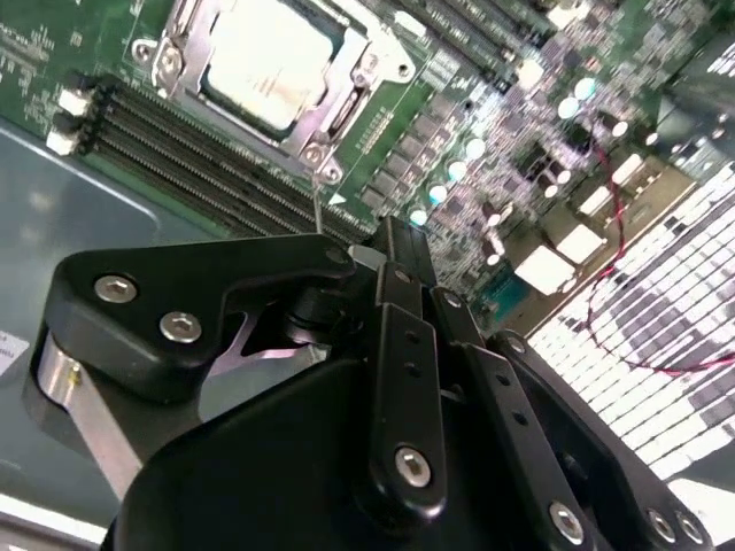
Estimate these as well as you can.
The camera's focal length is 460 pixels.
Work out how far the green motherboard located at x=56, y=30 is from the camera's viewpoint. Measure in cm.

18.8 centimetres

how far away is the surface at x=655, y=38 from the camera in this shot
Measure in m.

0.184 metres

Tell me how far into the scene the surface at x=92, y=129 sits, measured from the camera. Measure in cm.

19.9 centimetres

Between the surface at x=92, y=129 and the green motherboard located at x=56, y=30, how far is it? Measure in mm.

40 millimetres

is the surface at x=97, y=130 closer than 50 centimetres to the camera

yes

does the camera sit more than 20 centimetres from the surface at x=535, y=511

no

